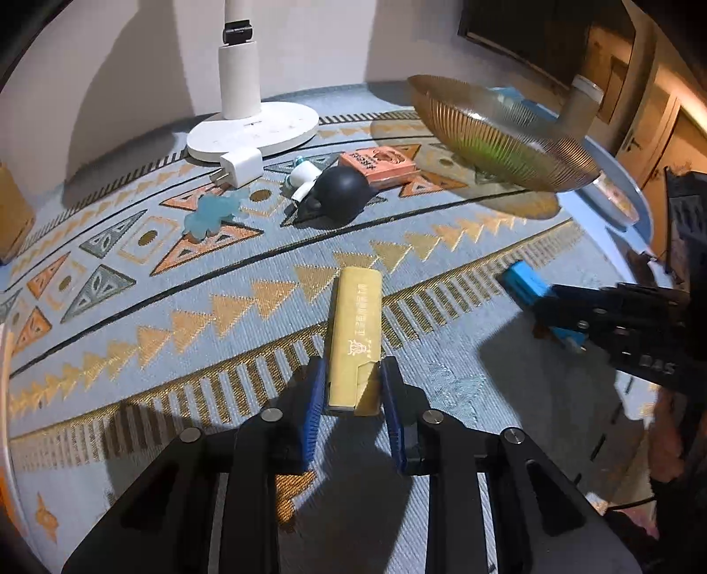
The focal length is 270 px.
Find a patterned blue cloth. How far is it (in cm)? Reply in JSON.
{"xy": [133, 318], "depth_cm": 12.9}
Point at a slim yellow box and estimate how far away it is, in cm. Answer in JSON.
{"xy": [356, 336], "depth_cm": 12.7}
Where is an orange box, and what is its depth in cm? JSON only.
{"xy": [378, 166], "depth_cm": 19.9}
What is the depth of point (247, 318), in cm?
13.9
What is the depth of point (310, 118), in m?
0.256
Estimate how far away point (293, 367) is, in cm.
12.7
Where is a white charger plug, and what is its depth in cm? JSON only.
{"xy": [239, 170], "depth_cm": 18.7}
